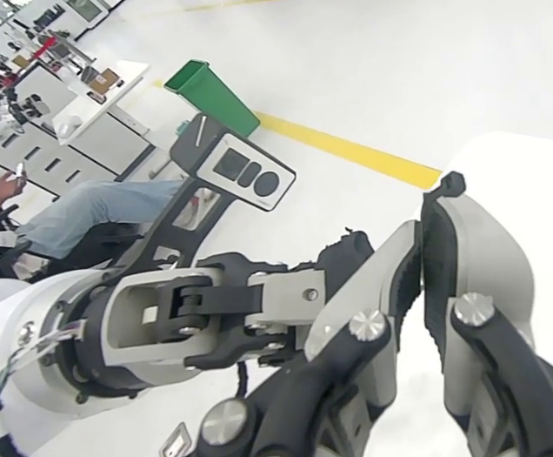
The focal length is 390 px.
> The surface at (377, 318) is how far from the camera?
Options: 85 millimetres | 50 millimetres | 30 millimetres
85 millimetres
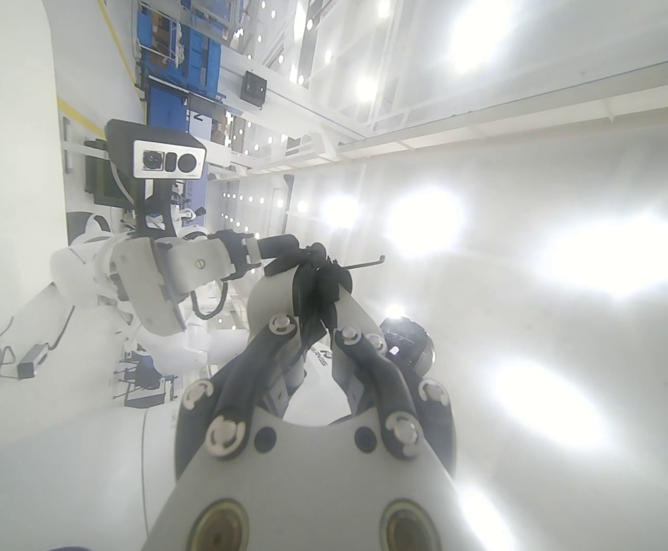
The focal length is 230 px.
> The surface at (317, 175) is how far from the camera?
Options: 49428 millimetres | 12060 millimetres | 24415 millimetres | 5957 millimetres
5957 millimetres
